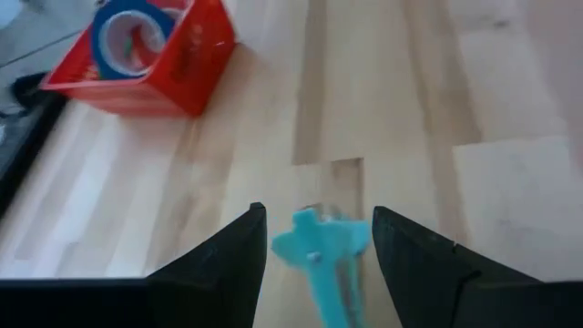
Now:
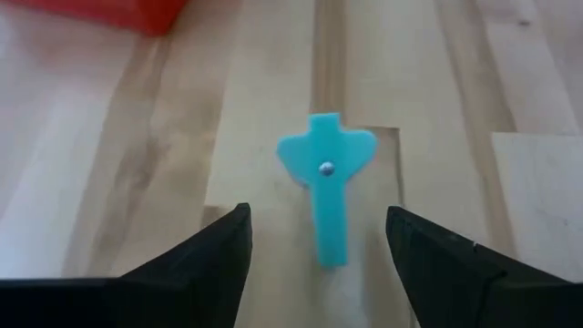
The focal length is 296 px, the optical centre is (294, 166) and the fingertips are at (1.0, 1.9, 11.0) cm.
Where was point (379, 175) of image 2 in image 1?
[342, 200]
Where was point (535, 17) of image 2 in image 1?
[514, 16]
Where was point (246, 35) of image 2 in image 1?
[251, 104]
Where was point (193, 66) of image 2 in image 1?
[216, 135]
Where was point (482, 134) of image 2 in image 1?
[444, 149]
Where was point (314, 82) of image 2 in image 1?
[297, 132]
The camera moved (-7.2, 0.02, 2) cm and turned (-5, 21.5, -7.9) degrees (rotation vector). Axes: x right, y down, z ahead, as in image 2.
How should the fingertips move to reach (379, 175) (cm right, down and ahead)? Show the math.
Same point in image 1: (342, 200)
Lens distortion: small
Without the rotation = (342, 200) rotated by (5, -21.5, 7.9) degrees = (226, 173)
Parallax in x = 226 - 379 = -153 px
Pixels from centre = 226 - 294 = -68 px
Depth = (focal length * move right - pixels from centre * move ahead) / parallax = (296 * (-7.2) - (-68) * 2) / (-153) = (-2131.2 - (-136)) / (-153) = -1995.2 / (-153) = 13.0 cm
Right of the camera = (x - centre x) * depth / focal length = (379 - 294) * 13.0 / 296 = 3.7 cm
Down from the camera = (y - centre y) * depth / focal length = (175 - 166) * 13.0 / 296 = 0.4 cm
Offset = (right, down, depth) - fingertips = (3.7, 0.4, 13.0) - (1.0, 1.9, 11.0) = (2.7, -1.5, 2.0) cm
Between the fingers? no
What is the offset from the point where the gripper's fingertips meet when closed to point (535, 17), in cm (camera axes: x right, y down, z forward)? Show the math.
Same point in image 1: (514, 16)
Lens distortion: small
Without the rotation = (514, 16) rotated by (5, -21.5, 7.9) degrees = (395, 34)
Parallax in x = 395 - 535 = -140 px
Pixels from centre = 395 - 294 = 101 px
Depth = (focal length * move right - pixels from centre * move ahead) / parallax = (296 * (-7.2) - 101 * 2) / (-140) = (-2131.2 - 202) / (-140) = -2333.2 / (-140) = 16.7 cm
Right of the camera ≈ 13.8 cm
Down from the camera ≈ -8.6 cm
Offset = (right, down, depth) - fingertips = (13.8, -8.6, 16.7) - (1.0, 1.9, 11.0) = (12.8, -10.5, 5.7) cm
Between the fingers? no
